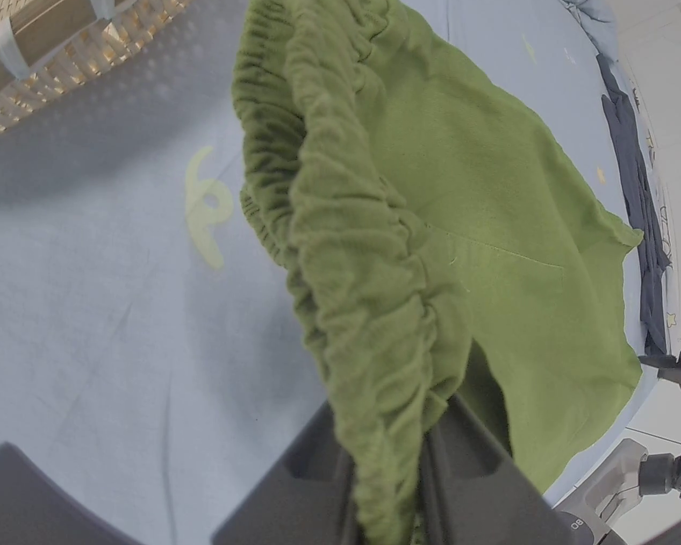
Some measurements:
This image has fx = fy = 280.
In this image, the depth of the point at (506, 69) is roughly 8 in.
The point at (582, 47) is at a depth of 14 in.
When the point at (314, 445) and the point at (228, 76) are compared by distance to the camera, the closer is the point at (314, 445).
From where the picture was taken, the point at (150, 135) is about 4 in away.
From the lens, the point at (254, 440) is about 5 in away.
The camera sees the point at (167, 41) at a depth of 4 in.
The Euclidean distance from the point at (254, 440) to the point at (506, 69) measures 14 in.
